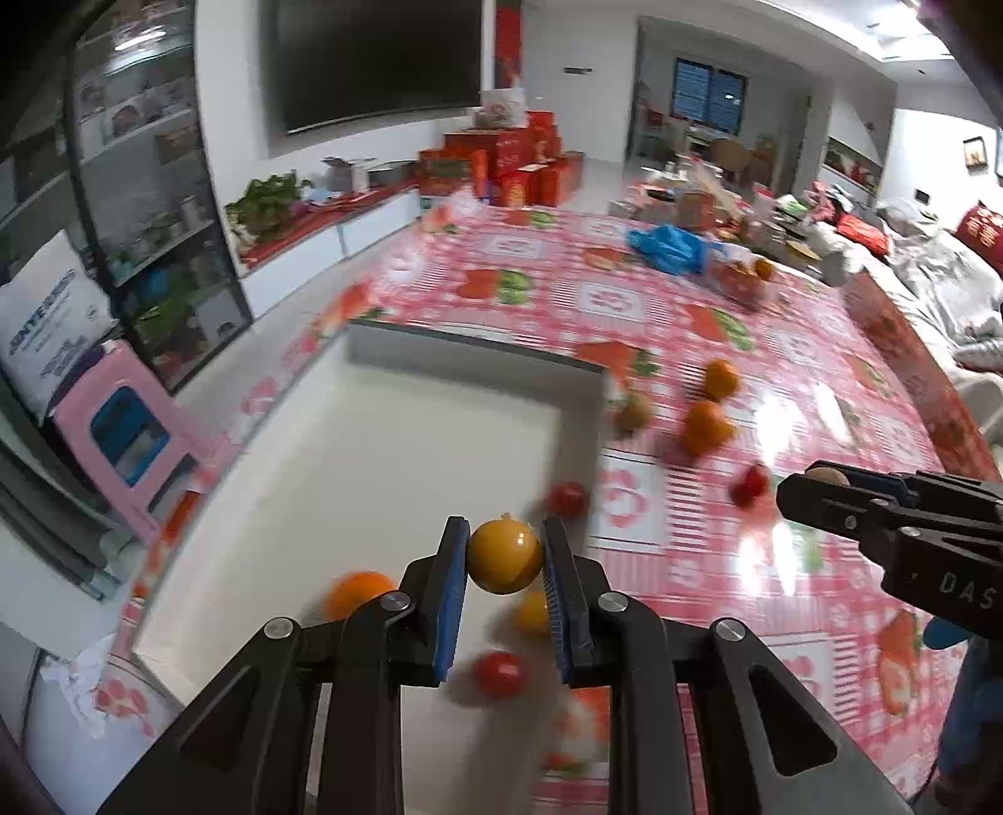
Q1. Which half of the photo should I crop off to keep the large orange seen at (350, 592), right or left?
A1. right

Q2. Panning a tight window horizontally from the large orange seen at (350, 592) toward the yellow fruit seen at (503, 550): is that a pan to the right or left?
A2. right

